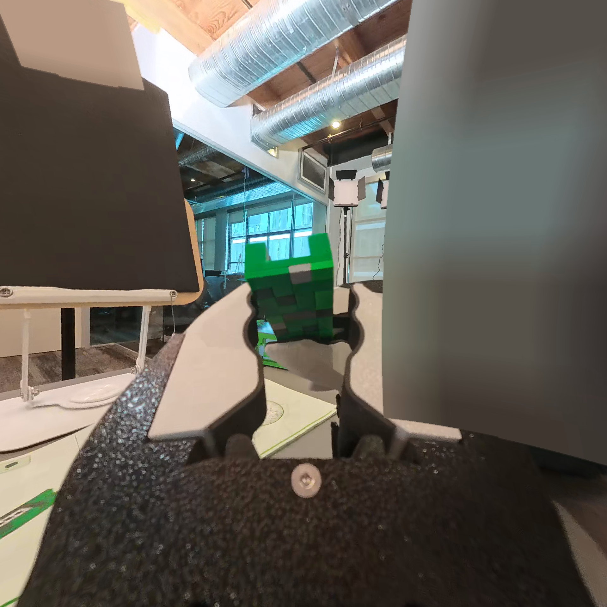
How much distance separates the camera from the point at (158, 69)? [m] 2.349 meters
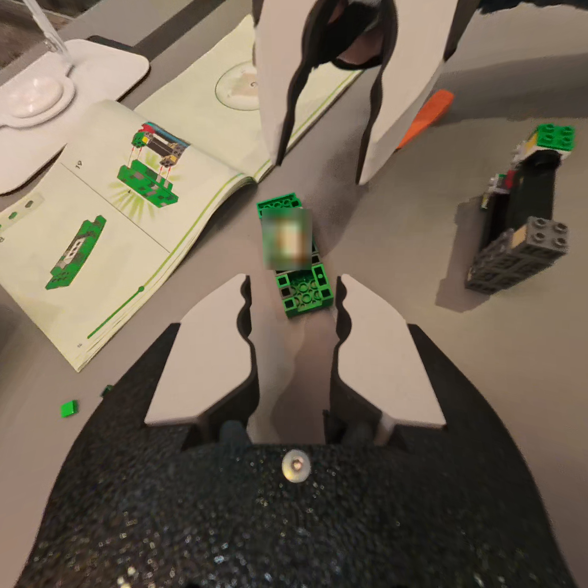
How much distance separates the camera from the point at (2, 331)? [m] 0.185 meters
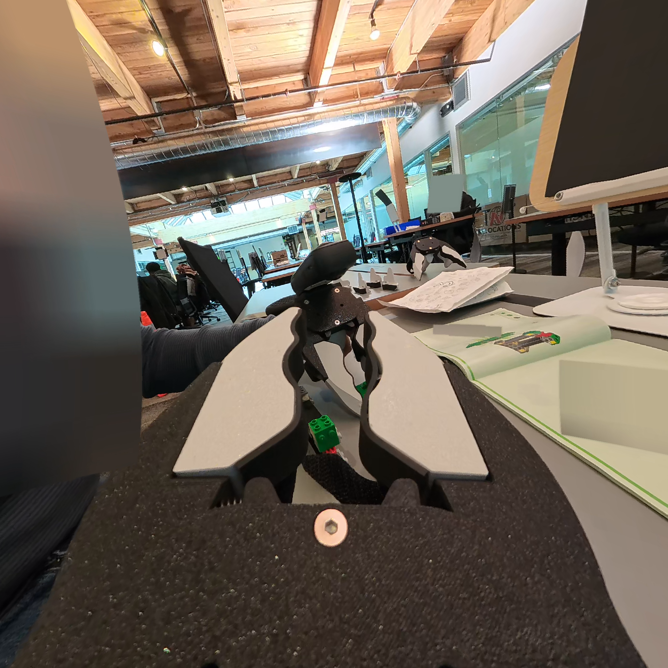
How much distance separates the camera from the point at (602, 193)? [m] 0.359 meters
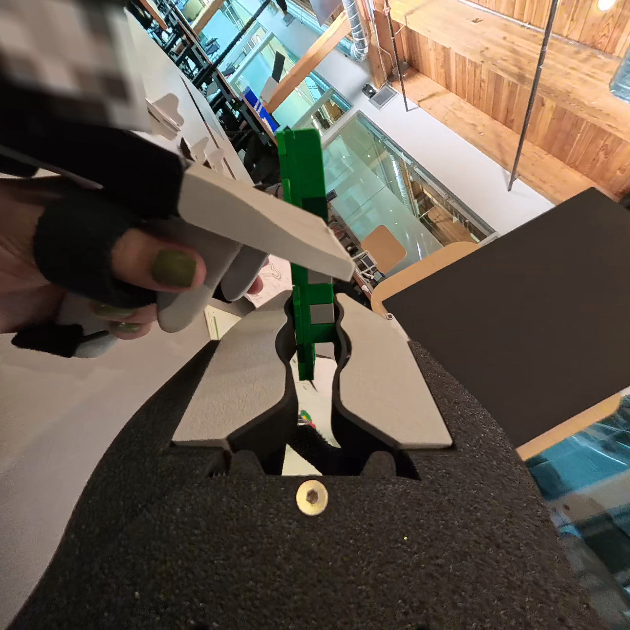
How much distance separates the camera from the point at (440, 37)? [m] 3.134 meters
